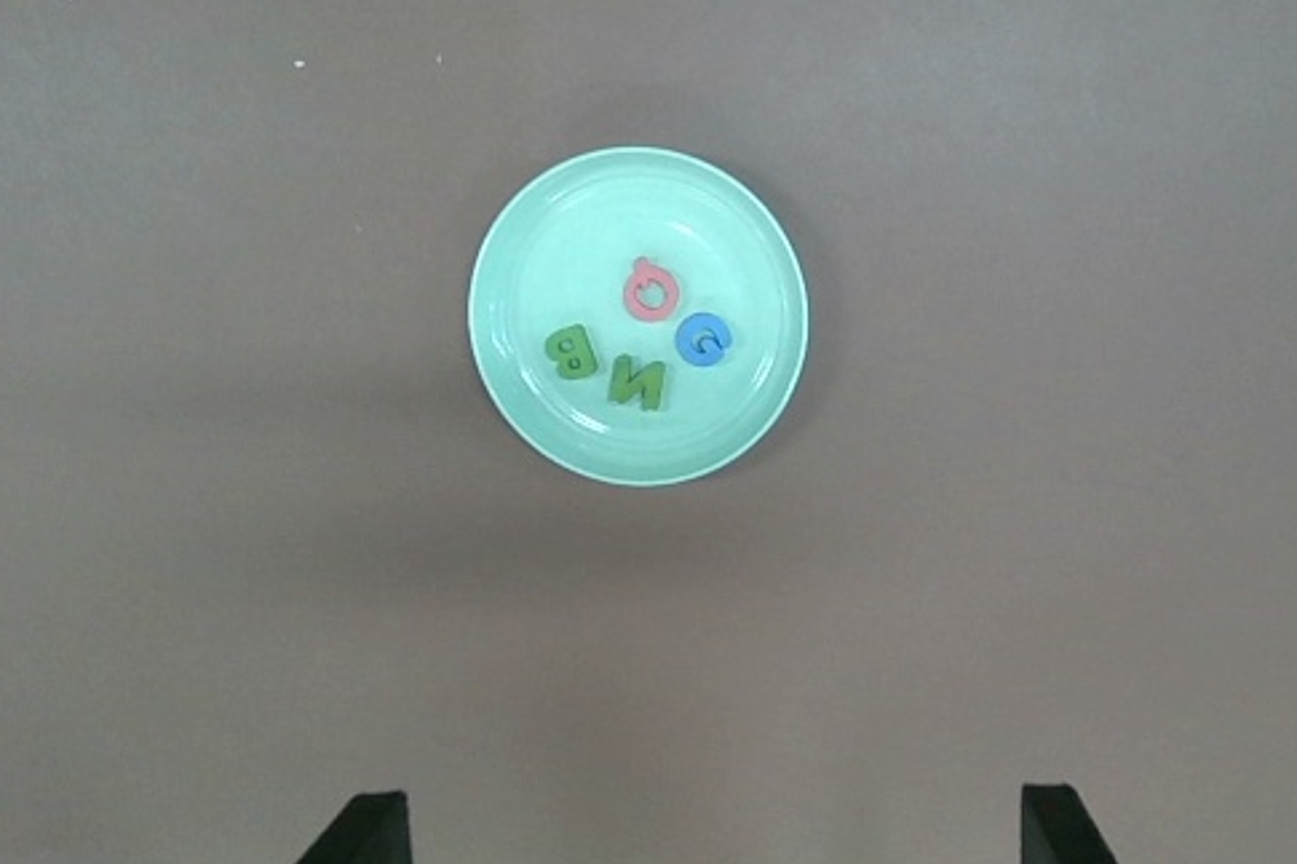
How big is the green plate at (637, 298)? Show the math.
Physical size ≈ 19.8 cm
Opposite edges: (637, 148), (637, 485)
Apparent size = 485 - 148 = 337 px
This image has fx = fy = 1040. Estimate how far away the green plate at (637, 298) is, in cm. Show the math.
Distance from the camera = focal length · physical size / apparent size = 1040 · 19.8 / 337 = 61.1 cm
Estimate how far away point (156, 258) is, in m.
0.621
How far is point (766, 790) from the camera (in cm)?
69.8
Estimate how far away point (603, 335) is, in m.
0.627
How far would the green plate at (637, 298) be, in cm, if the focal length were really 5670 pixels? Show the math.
Distance from the camera = focal length · physical size / apparent size = 5670 · 19.8 / 337 = 333.1 cm
